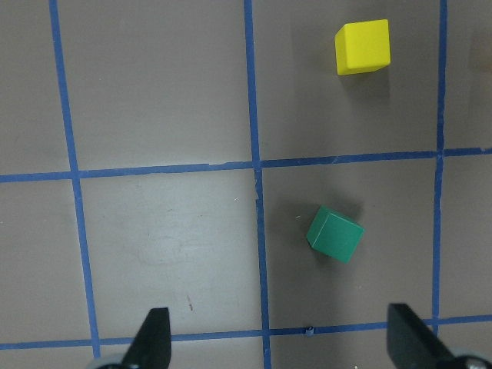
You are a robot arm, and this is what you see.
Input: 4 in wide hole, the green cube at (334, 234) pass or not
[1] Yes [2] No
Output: [1] Yes
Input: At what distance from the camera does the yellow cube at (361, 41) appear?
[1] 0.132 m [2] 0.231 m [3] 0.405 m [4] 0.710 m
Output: [3] 0.405 m
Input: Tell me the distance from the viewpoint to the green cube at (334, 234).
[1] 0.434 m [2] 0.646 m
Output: [1] 0.434 m
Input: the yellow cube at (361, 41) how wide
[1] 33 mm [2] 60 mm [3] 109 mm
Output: [2] 60 mm
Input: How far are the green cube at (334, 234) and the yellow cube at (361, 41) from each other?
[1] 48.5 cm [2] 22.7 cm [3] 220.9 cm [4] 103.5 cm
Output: [2] 22.7 cm
